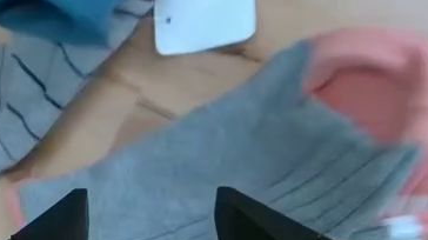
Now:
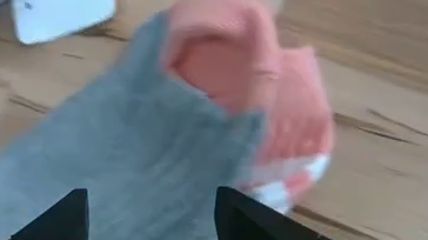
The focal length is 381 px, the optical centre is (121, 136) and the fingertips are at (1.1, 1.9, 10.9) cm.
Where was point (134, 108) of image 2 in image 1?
[264, 126]
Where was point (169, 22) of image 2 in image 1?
[316, 50]
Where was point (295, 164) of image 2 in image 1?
out of view
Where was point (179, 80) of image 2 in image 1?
[322, 105]
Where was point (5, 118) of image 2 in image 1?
[131, 119]
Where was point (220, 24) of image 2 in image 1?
[378, 57]
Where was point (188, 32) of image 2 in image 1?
[340, 61]
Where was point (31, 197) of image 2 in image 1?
[148, 193]
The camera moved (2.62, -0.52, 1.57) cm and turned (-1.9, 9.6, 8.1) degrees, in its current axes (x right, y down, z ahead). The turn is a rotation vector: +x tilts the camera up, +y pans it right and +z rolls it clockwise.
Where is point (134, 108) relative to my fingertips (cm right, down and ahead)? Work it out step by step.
In image 1: (264, 126)
Lens distortion: small
Corrected for the turn = (264, 126) rotated by (1.9, -9.6, -8.1) degrees = (192, 99)
Parallax in x = 192 - 134 = 58 px
Pixels from centre = 192 - 121 = 71 px
Depth = (focal length * move right - pixels from centre * move ahead) / parallax = (381 * 2.62 - 71 * 1.57) / 58 = (998.22 - 111.47) / 58 = 886.75 / 58 = 15.3 cm
Right of the camera = (x - centre x) * depth / focal length = (134 - 121) * 15.3 / 381 = 0.5 cm
Down from the camera = (y - centre y) * depth / focal length = (108 - 136) * 15.3 / 381 = -1.1 cm
From the fingertips = (right, down, depth) - fingertips = (0.5, -1.1, 15.3) - (1.1, 1.9, 10.9) = (-0.6, -3.0, 4.4) cm
Would closing now pinch that exact spot? no
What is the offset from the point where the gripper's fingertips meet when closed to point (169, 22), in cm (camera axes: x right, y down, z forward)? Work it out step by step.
In image 1: (316, 50)
Lens distortion: small
Corrected for the turn = (316, 50) rotated by (1.9, -9.6, -8.1) degrees = (229, 22)
Parallax in x = 229 - 169 = 60 px
Pixels from centre = 229 - 121 = 108 px
Depth = (focal length * move right - pixels from centre * move ahead) / parallax = (381 * 2.62 - 108 * 1.57) / 60 = (998.22 - 169.56) / 60 = 828.66 / 60 = 13.8 cm
Right of the camera = (x - centre x) * depth / focal length = (169 - 121) * 13.8 / 381 = 1.7 cm
Down from the camera = (y - centre y) * depth / focal length = (22 - 136) * 13.8 / 381 = -4.1 cm
From the fingertips = (right, down, depth) - fingertips = (1.7, -4.1, 13.8) - (1.1, 1.9, 10.9) = (0.6, -6.0, 2.9) cm
Would closing now pinch that exact spot? no
